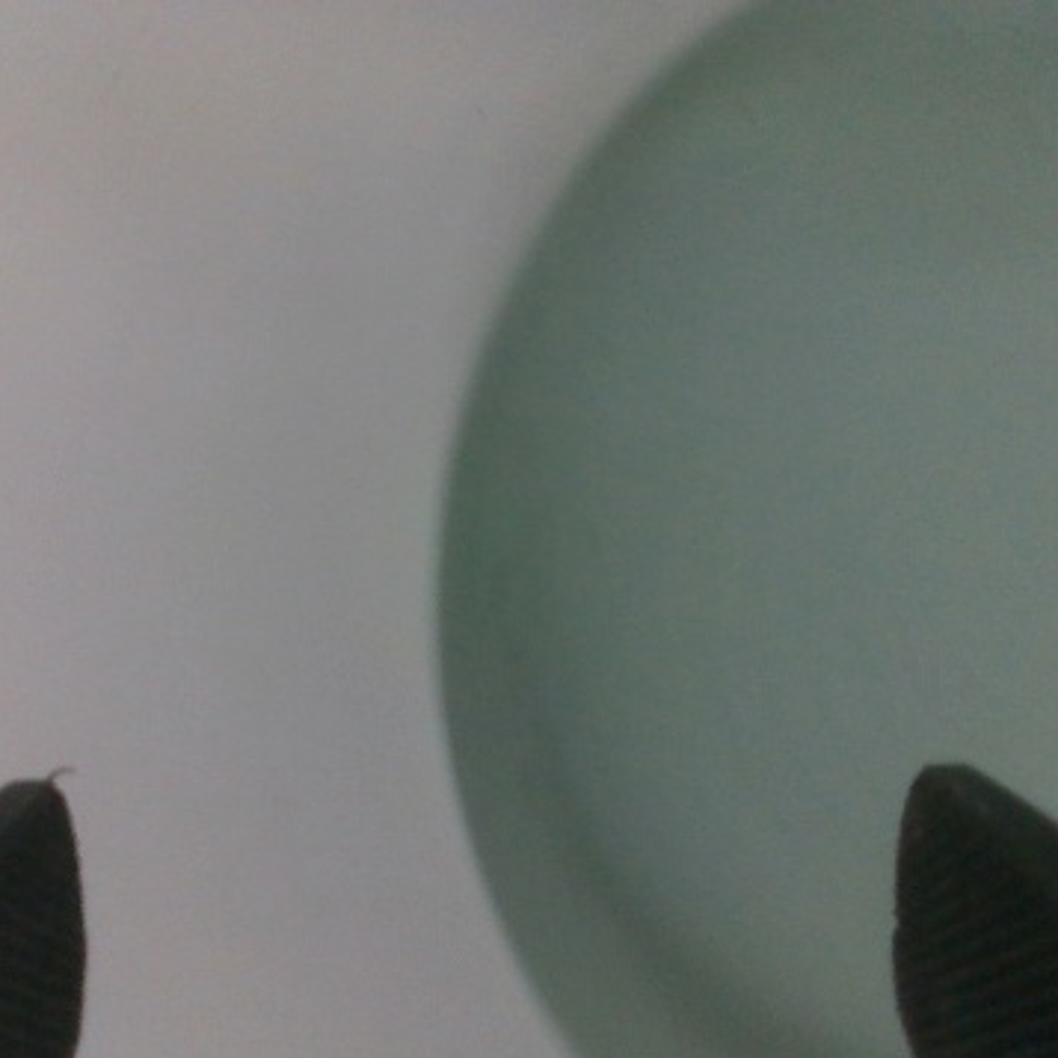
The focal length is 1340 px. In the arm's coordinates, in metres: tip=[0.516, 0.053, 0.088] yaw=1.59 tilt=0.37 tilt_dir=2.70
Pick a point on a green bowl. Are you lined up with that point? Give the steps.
Green bowl: at (946, 446)
Spot straight below the gripper: (393, 744)
Error right in the image: about 0.081 m
Error up in the image: about 0.038 m
Image right, in the arm's axes = (cos(yaw), sin(yaw)) = (cos(1.59), sin(1.59)) = (-0.019, 1.000)
Image up, in the arm's axes = (-sin(yaw), cos(yaw)) = (-1.000, -0.019)
Move = error right * image right + error up * image up = 0.081 * (-0.019, 1.000) + 0.038 * (-1.000, -0.019) = (-0.040, 0.080) m
Goal = tip + move = (0.516, 0.053) + (-0.040, 0.080) = (0.476, 0.133) m
Distance to move = sqrt((-0.040)^2 + 0.080^2) = 0.089 m
Lined up (within 0.02 m)? 0.089 >= 0.02, so no
